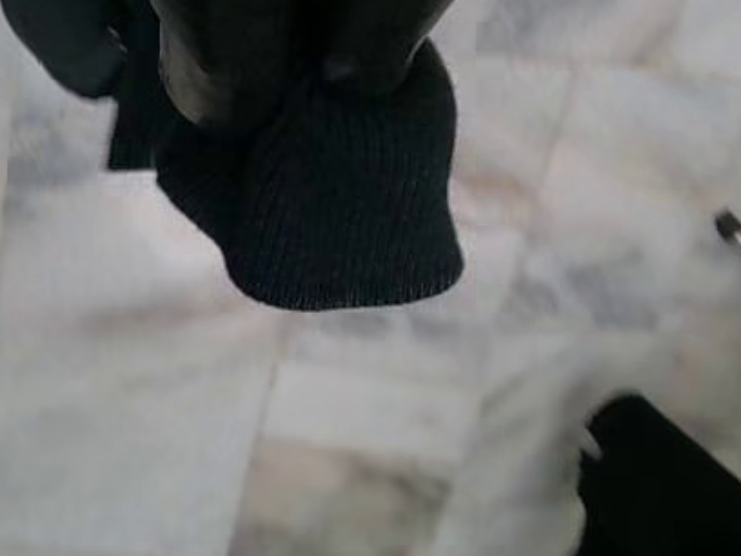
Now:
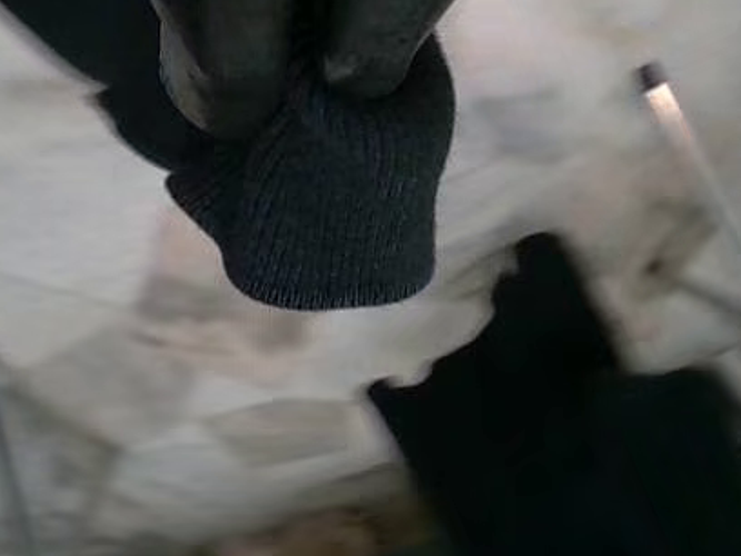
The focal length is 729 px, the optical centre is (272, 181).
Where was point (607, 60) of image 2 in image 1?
[684, 214]
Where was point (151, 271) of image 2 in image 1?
[238, 522]
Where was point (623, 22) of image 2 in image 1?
[695, 173]
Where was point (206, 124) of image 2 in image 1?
on the gripper
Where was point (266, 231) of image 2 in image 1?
on the gripper
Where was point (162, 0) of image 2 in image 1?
on the gripper
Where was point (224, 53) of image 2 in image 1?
on the gripper
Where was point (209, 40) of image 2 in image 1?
on the gripper
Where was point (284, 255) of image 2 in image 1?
on the gripper
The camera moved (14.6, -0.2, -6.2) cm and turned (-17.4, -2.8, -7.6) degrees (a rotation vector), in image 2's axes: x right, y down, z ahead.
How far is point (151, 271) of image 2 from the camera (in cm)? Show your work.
Match in image 1: (238, 522)
Lens distortion: small
Without the rotation = (238, 522) rotated by (17.4, 2.8, 7.6) degrees = (248, 275)
Shift in x = 248 − 151 = 97 px
Pixels from centre = 248 − 272 = -24 px
Depth = (focal length × move right − pixels from centre × move ahead) ÷ shift = (729 × 14.6 − (-24) × (-6.2)) ÷ 97 = (10643.4 − 148.8) ÷ 97 = 10494.6 ÷ 97 = 108.2 cm
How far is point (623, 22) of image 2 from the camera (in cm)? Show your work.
Match in image 1: (695, 173)
Lens distortion: small
Without the rotation = (695, 173) rotated by (17.4, 2.8, 7.6) degrees = (775, 5)
Shift in x = 775 − 623 = 152 px
Pixels from centre = 775 − 272 = 503 px
Depth = (focal length × move right − pixels from centre × move ahead) ÷ shift = (729 × 14.6 − 503 × (-6.2)) ÷ 152 = (10643.4 − (-3118.6)) ÷ 152 = 13762 ÷ 152 = 90.5 cm
